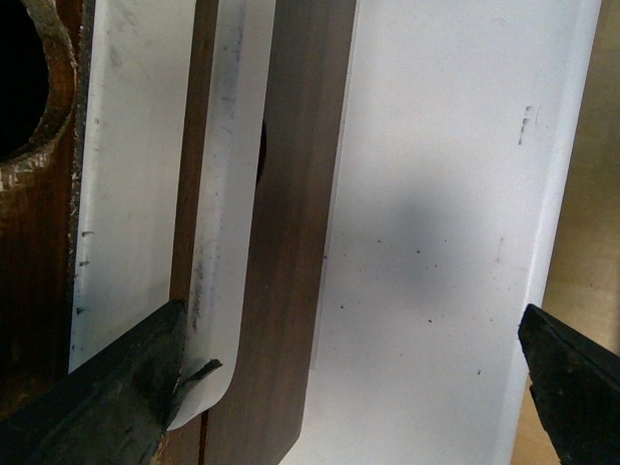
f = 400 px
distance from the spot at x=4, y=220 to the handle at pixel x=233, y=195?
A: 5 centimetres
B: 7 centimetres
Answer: A
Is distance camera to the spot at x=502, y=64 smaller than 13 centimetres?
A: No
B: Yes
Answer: A
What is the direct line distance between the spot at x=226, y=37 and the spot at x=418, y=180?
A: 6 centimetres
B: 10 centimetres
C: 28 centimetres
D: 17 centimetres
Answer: D
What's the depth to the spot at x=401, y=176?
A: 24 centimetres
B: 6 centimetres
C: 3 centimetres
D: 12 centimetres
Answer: A
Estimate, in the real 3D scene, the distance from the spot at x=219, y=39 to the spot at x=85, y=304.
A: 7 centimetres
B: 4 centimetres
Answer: A
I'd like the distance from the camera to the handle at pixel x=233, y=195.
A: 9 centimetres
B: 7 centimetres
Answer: A
